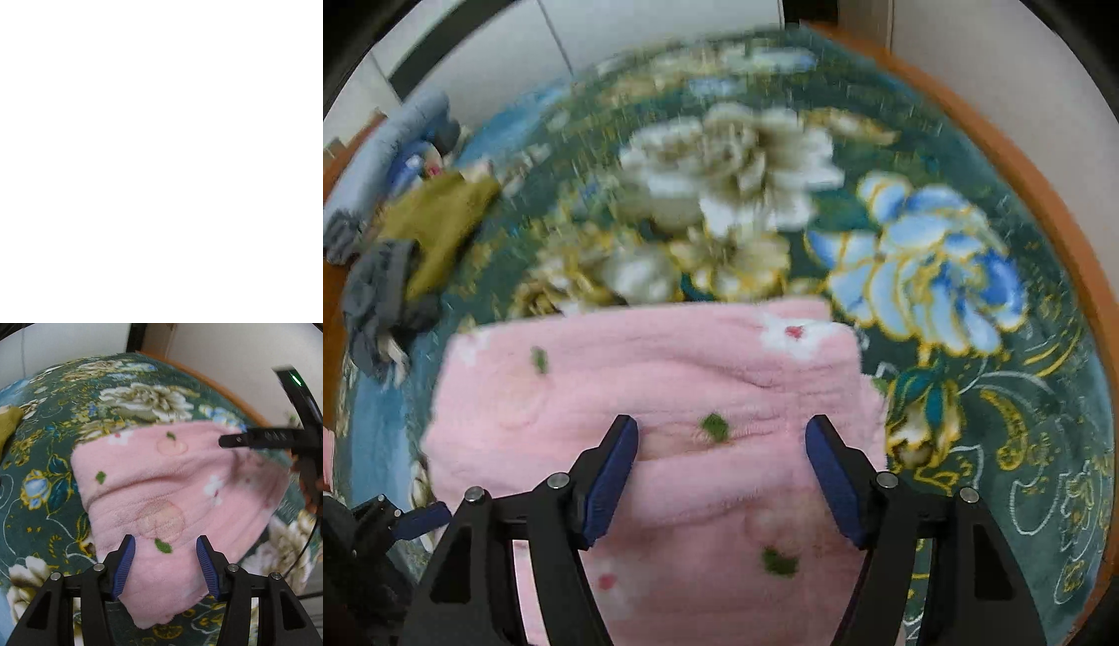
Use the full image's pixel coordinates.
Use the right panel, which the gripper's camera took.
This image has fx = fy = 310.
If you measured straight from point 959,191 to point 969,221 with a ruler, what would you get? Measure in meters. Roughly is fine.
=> That's roughly 0.06 meters.
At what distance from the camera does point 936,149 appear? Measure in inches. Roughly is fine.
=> 12 inches from the camera.
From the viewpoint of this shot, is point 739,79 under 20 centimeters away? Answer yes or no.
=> No
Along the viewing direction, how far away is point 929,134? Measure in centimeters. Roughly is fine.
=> About 32 centimeters.
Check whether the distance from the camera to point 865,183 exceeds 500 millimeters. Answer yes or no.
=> No
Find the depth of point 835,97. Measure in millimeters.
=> Its depth is about 407 millimeters.
